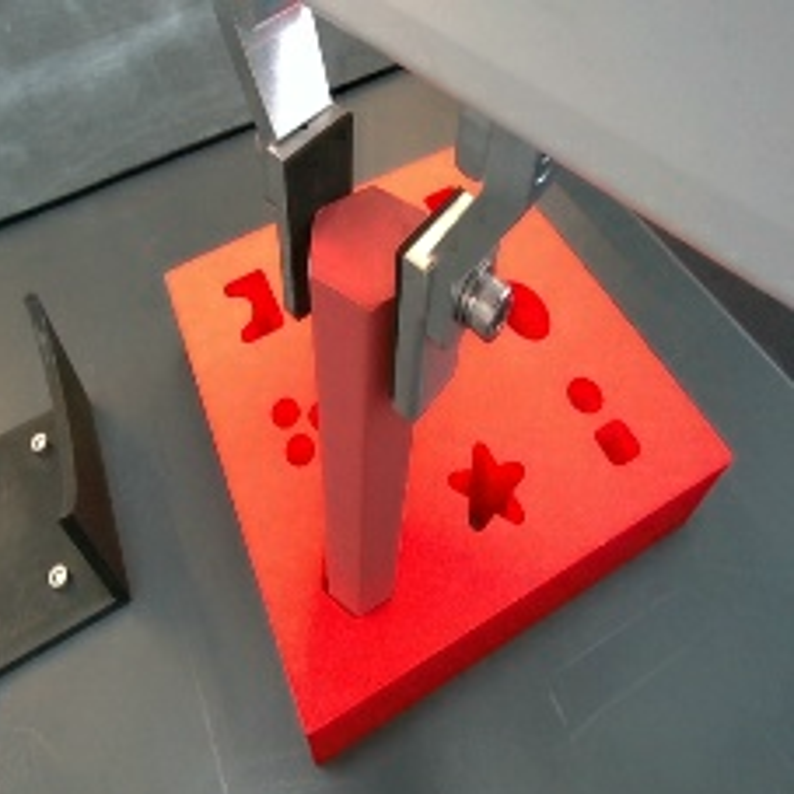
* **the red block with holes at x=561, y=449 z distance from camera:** 0.268 m
